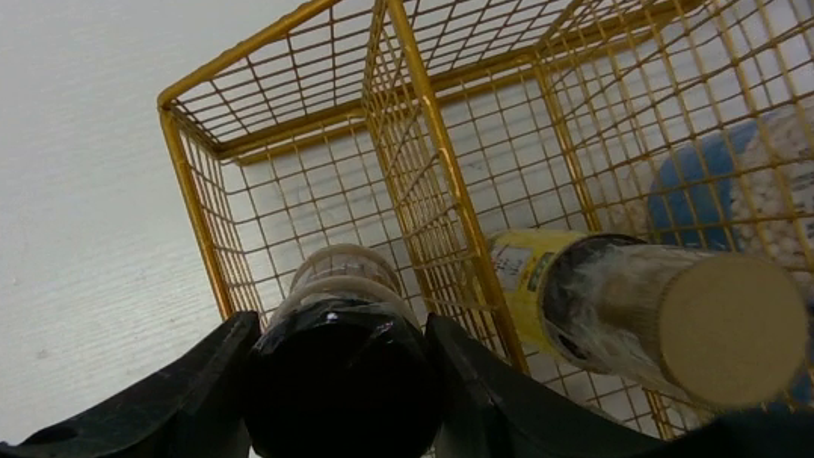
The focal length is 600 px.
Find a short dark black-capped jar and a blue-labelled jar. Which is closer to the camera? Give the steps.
Short dark black-capped jar: at (343, 383), depth ≈ 11.4 cm
Blue-labelled jar: at (707, 192), depth ≈ 17.5 cm
Depths: 11.4 < 17.5
Closer to the camera: short dark black-capped jar
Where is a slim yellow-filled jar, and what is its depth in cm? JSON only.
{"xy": [648, 313], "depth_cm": 10.8}
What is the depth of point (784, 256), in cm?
14.8
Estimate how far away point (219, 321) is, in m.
0.29
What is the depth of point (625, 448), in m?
0.07
